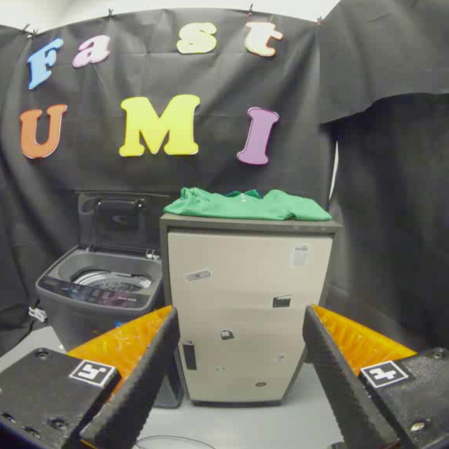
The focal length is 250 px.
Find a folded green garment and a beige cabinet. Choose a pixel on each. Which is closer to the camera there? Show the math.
Folded green garment: at (247, 204), depth: about 66.1 cm
Beige cabinet: at (243, 311), depth: about 58.9 cm
Comparison: 58.9 < 66.1
Closer to the camera: beige cabinet
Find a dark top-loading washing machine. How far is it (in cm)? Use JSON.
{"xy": [95, 295], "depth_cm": 58.3}
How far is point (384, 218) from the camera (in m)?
0.791
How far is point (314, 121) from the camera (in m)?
1.065
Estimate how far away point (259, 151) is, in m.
1.146
